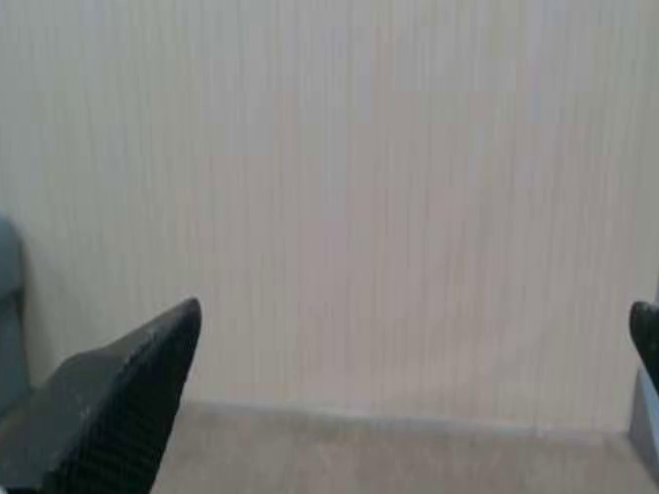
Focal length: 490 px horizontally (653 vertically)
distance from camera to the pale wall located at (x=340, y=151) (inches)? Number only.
35.1
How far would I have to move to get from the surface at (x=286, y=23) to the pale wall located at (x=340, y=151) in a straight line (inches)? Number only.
7.2
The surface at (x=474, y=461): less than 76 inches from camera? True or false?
true
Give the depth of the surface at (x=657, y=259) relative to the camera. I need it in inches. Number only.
32.5
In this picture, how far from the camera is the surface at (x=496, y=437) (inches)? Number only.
35.7
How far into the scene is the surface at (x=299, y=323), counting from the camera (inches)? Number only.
38.0
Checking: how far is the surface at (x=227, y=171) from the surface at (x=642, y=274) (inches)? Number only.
30.3
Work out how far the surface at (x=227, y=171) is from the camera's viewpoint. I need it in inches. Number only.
36.7
